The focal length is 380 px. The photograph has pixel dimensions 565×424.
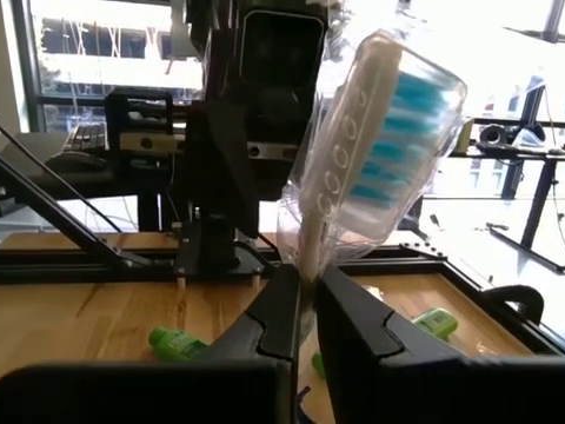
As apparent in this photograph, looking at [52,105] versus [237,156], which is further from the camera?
[52,105]

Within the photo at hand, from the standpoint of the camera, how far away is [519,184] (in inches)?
148.07

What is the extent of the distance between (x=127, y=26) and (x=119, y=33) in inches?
3.51

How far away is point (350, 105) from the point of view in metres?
0.088

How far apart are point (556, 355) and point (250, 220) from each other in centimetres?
45.2

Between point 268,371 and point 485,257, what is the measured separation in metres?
3.213

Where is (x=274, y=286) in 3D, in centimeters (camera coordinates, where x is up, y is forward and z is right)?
(-1.7, 8.7, -0.2)

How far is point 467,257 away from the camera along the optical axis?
2.831 metres

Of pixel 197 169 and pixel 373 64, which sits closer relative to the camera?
pixel 373 64

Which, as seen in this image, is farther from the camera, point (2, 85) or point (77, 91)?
point (77, 91)

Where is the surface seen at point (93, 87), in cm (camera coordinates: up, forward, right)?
(104.6, 314.7, -159.1)

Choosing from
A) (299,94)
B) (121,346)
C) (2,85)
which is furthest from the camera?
(2,85)

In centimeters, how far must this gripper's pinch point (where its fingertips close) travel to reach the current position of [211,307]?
41.3

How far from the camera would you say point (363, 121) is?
8.8 cm

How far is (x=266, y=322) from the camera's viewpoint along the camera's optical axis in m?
0.070

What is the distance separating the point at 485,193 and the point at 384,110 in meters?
4.171

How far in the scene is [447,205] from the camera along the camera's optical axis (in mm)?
3623

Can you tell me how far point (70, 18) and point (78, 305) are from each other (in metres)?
3.313

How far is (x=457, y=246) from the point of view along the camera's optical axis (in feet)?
9.884

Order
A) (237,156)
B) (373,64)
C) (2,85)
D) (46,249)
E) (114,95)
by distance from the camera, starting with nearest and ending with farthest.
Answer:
(373,64), (237,156), (114,95), (46,249), (2,85)

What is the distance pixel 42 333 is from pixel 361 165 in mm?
462

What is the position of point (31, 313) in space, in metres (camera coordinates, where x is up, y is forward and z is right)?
(-0.124, 0.453, -0.306)

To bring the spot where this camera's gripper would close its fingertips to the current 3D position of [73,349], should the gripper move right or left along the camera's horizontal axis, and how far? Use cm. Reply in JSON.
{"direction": "left", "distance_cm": 23.2}

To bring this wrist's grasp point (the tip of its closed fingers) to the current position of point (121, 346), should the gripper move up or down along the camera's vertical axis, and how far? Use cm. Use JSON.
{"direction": "down", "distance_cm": 12.9}

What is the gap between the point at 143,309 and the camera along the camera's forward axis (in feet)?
1.577

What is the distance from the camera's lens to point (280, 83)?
0.726ft

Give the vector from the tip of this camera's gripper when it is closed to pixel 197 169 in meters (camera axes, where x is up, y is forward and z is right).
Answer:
(0.042, 0.097, -0.055)
